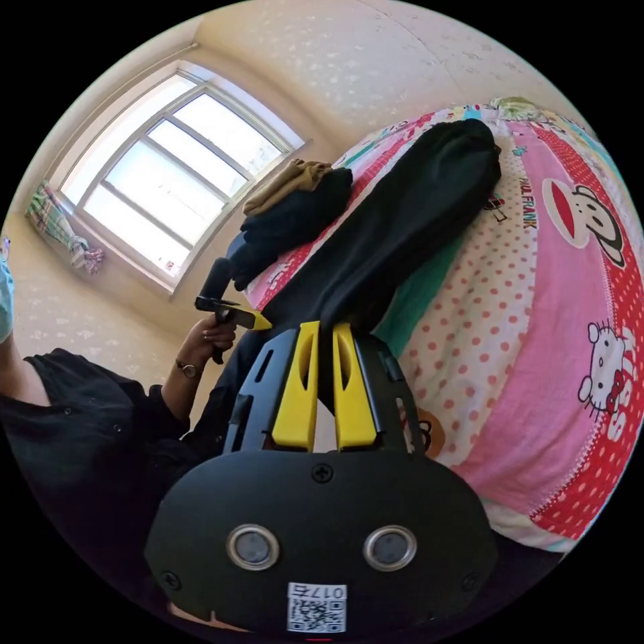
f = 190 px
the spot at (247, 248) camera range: 22.7 in
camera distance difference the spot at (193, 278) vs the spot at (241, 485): 47.6 in
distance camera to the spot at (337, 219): 18.8 in
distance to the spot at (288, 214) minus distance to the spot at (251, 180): -33.3 in
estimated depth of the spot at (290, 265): 19.5 in
